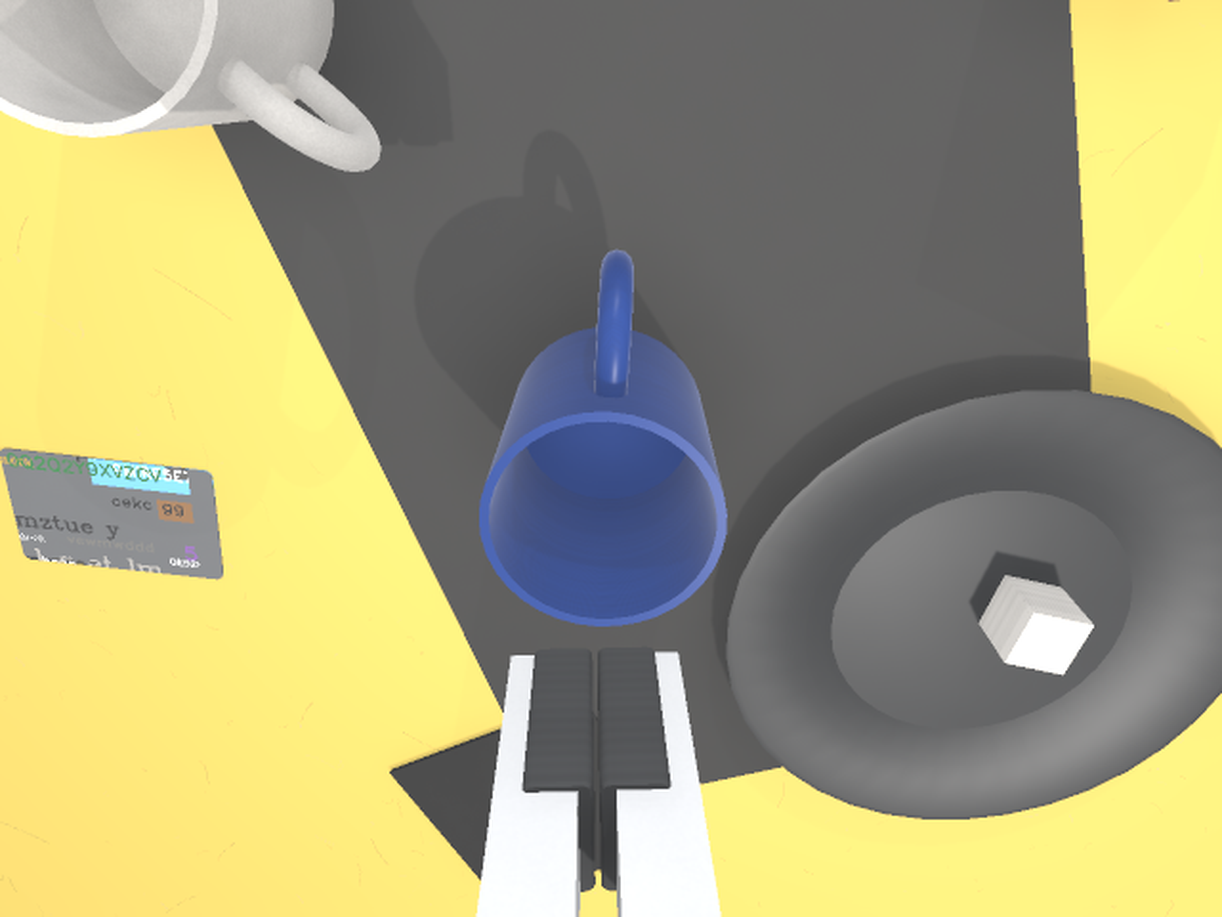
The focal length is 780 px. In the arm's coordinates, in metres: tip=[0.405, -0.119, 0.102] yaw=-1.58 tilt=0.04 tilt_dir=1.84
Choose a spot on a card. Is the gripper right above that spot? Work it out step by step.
Card: pixel (113, 512)
Going straight down, the gripper lands at: (609, 388)
Gap right in the picture: about -0.210 m
Gap up in the picture: about -0.059 m
Picture right, in the arm's axes = (cos(yaw), sin(yaw)) = (cos(-1.58), sin(-1.58)) = (-0.009, -1.000)
Picture up, in the arm's axes = (-sin(yaw), cos(yaw)) = (1.000, -0.009)
Move = gap right * picture right + gap up * picture up = -0.210 * (-0.009, -1.000) + (-0.059) * (1.000, -0.009) = (-0.057, 0.211) m
New position = tip + move = (0.405, -0.119) + (-0.057, 0.211) = (0.348, 0.092) m
Length of the move = sqrt((-0.057)^2 + 0.211^2) = 0.219 m
Lined up (within 0.02 m)? 0.219 >= 0.02, so no
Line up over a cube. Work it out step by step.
Cube: pixel (1035, 625)
Going straight down, the gripper lands at: (609, 388)
Gap right in the picture: about 0.171 m
Gap up in the picture: about -0.091 m
Picture right, in the arm's axes = (cos(yaw), sin(yaw)) = (cos(-1.58), sin(-1.58)) = (-0.009, -1.000)
Picture up, in the arm's axes = (-sin(yaw), cos(yaw)) = (1.000, -0.009)
Move = gap right * picture right + gap up * picture up = 0.171 * (-0.009, -1.000) + (-0.091) * (1.000, -0.009) = (-0.093, -0.170) m
New position = tip + move = (0.405, -0.119) + (-0.093, -0.170) = (0.312, -0.289) m
Length of the move = sqrt((-0.093)^2 + (-0.170)^2) = 0.194 m
Lined up to begin with (within 0.02 m)? 0.194 >= 0.02, so no
